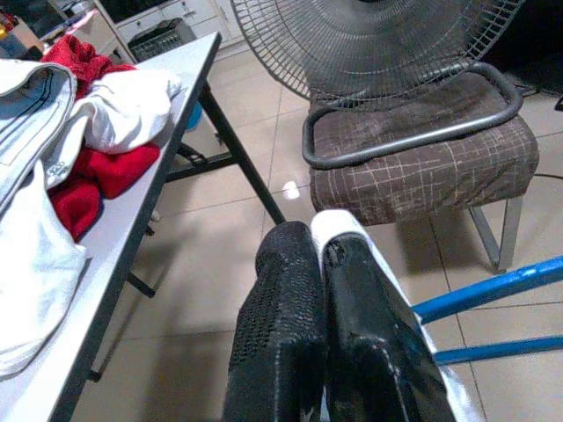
depth of point (x=317, y=204) ... 28.8 in.
depth of point (x=133, y=73) ... 17.0 in.
depth of point (x=267, y=243) ... 3.4 in.
depth of point (x=59, y=278) ... 11.2 in.
depth of point (x=103, y=58) ... 17.8 in.
